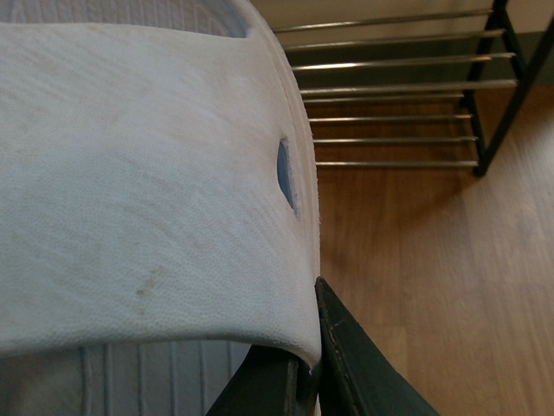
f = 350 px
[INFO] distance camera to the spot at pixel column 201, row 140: 6.4cm
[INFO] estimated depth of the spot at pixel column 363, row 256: 53.8cm
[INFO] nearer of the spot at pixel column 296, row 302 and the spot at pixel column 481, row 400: the spot at pixel column 296, row 302
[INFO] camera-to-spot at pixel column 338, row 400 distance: 6.6cm
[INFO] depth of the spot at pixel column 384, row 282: 51.3cm
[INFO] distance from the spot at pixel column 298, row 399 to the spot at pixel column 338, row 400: 0.8cm
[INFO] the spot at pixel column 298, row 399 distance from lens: 6.9cm
